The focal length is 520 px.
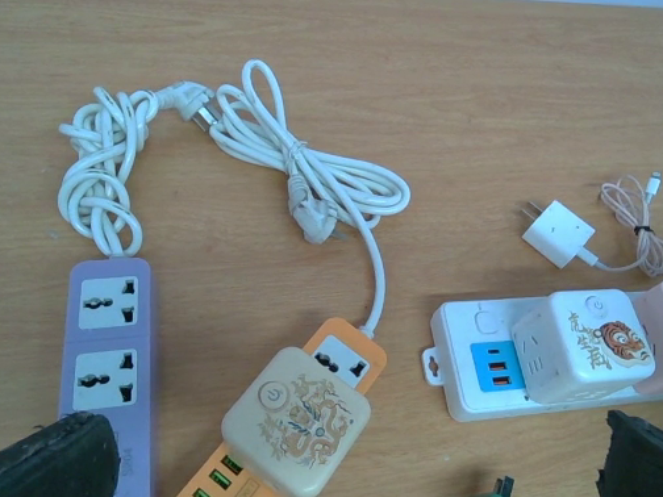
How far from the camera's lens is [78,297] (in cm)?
32.5

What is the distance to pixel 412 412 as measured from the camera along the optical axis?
0.345 metres

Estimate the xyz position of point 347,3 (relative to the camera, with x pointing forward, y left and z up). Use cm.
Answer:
(56.6, -1.8, 26.8)

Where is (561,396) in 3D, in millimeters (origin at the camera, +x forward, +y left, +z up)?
(306, -141, -91)

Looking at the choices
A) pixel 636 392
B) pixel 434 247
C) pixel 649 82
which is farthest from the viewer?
pixel 649 82

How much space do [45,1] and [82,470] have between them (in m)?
0.546

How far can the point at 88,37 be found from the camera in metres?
0.484

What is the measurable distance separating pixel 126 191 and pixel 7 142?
0.104m

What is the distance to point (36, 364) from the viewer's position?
1.078ft

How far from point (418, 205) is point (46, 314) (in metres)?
0.290

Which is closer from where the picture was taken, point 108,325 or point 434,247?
point 108,325

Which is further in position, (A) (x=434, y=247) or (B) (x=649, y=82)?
(B) (x=649, y=82)

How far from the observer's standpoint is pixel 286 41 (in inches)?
20.45

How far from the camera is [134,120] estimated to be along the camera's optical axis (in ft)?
1.286

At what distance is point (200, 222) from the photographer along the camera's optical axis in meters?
0.399

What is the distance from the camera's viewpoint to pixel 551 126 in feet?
1.675

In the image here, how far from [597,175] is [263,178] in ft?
1.041

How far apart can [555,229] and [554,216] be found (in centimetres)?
1.3

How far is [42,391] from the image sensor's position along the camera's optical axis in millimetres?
321

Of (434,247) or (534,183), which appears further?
(534,183)

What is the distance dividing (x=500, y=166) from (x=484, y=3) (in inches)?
10.00

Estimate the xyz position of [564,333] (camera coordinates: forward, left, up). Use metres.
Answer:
(0.291, -0.135, -0.049)

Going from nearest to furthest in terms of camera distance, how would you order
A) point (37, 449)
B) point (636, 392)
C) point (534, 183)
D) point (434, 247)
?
point (37, 449) < point (636, 392) < point (434, 247) < point (534, 183)
